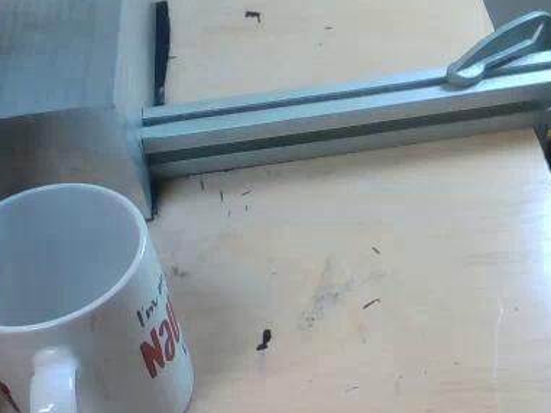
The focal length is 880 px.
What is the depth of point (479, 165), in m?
0.50
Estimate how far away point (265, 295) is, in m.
0.45
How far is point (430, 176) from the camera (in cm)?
49.5
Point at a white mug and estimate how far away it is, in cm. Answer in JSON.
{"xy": [52, 282], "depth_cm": 40.4}
